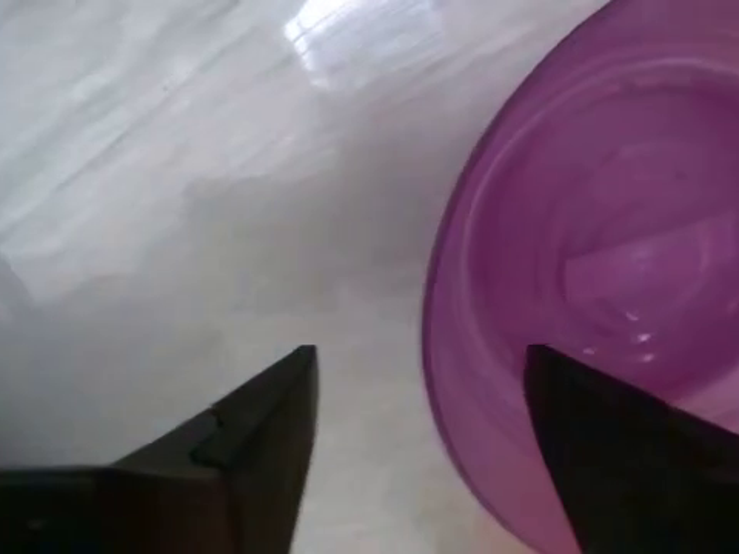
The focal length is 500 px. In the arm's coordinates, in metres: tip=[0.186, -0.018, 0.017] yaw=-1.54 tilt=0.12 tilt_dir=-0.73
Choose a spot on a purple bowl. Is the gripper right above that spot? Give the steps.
Purple bowl: pixel (652, 245)
Where the gripper would land: (384, 268)
Error right in the picture ≈ 0.080 m
Error up in the picture ≈ 0.017 m
Picture right, in the arm's axes = (cos(yaw), sin(yaw)) = (cos(-1.54), sin(-1.54)) = (0.031, -1.000)
Picture up, in the arm's axes = (-sin(yaw), cos(yaw)) = (1.000, 0.031)
Move = error right × picture right + error up × picture up = 0.080 × (0.031, -1.000) + 0.017 × (1.000, 0.031) = (0.019, -0.079) m
Target = tip + move = (0.186, -0.018) + (0.019, -0.079) = (0.205, -0.097) m
Distance to move = √(0.019² + (-0.079)²) = 0.081 m
Lined up (within 0.02 m)? 0.081 ≥ 0.02, so no
